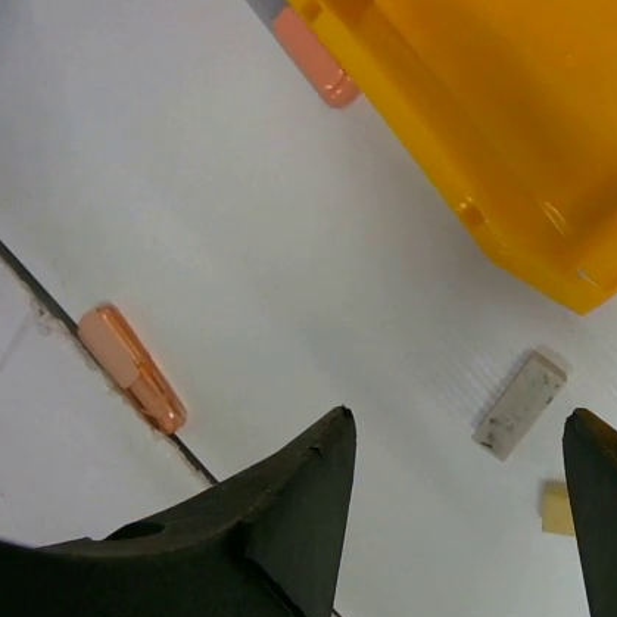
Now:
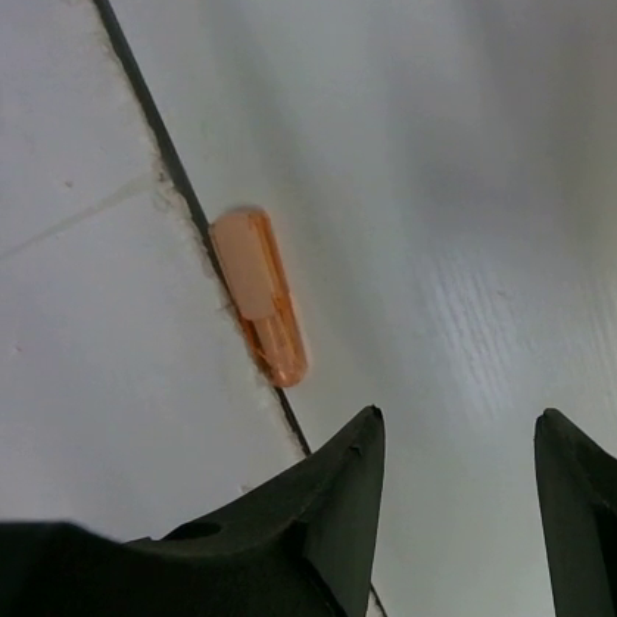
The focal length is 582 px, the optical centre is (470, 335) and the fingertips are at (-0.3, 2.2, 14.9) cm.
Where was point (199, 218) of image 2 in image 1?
[73, 329]
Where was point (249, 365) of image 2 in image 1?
[144, 426]
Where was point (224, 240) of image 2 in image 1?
[88, 335]
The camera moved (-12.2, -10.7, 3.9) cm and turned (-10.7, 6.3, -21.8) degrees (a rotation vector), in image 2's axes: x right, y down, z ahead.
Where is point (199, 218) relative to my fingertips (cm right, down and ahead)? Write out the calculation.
In image 1: (73, 329)
Lens distortion: small
Without the rotation = (73, 329) rotated by (10.7, -6.3, 21.8) degrees = (8, 33)
Disparity in x = 8 - 199 = -191 px
Pixels from centre = 8 - 470 = -462 px
Depth = (focal length * move right - pixels from centre * move ahead) / disparity = (582 * (-12.2) - (-462) * 3.9) / (-191) = (-7100.4 - (-1801.8)) / (-191) = -5298.6 / (-191) = 27.7 cm
Right of the camera = (x - centre x) * depth / focal length = (199 - 470) * 27.7 / 582 = -12.9 cm
Down from the camera = (y - centre y) * depth / focal length = (218 - 335) * 27.7 / 582 = -5.6 cm
Offset = (right, down, depth) - fingertips = (-12.9, -5.6, 27.7) - (-0.3, 2.2, 14.9) = (-12.6, -7.8, 12.8) cm
Between the fingers? no
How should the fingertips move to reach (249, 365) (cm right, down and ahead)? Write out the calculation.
In image 1: (144, 426)
Lens distortion: small
Without the rotation = (144, 426) rotated by (10.7, -6.3, 21.8) degrees = (62, 171)
Disparity in y = 171 - 365 = -194 px
Pixels from centre = 171 - 335 = -164 px
Depth = (focal length * move down - pixels from centre * move ahead) / disparity = (582 * (-10.7) - (-164) * 3.9) / (-194) = (-6227.4 - (-639.6)) / (-194) = -5587.8 / (-194) = 28.8 cm
Right of the camera = (x - centre x) * depth / focal length = (249 - 470) * 28.8 / 582 = -10.9 cm
Down from the camera = (y - centre y) * depth / focal length = (365 - 335) * 28.8 / 582 = 1.5 cm
Offset = (right, down, depth) - fingertips = (-10.9, 1.5, 28.8) - (-0.3, 2.2, 14.9) = (-10.6, -0.7, 13.9) cm
Between the fingers? no
